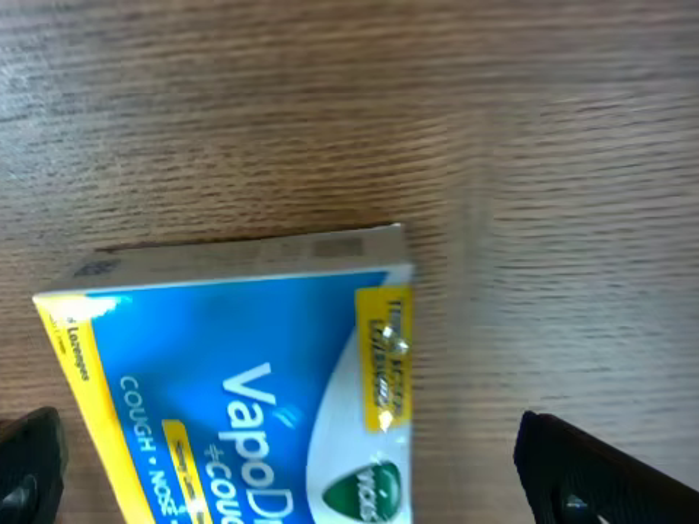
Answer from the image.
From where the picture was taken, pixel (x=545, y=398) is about 5.6 inches away.
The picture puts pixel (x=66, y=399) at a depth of 5.4 inches.
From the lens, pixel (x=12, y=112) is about 4.1 inches away.
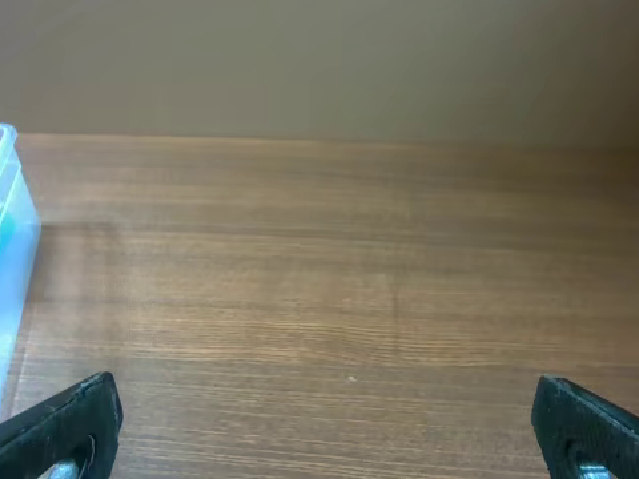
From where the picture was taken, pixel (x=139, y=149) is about 22.9 inches away.
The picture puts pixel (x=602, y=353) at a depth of 12.3 inches.
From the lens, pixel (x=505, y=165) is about 21.9 inches away.
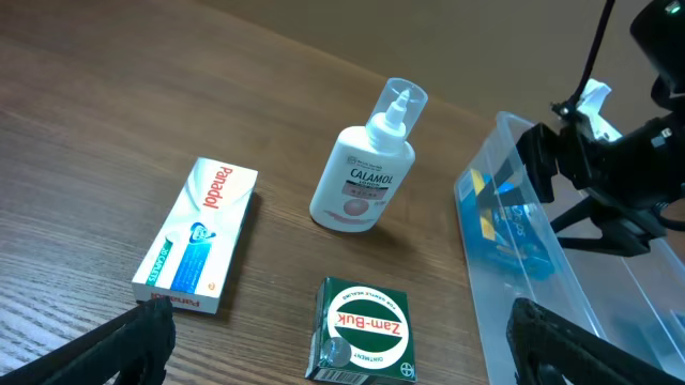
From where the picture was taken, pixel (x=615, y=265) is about 12.9 inches away.
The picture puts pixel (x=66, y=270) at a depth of 8.5 inches.
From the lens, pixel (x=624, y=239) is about 10.7 inches away.
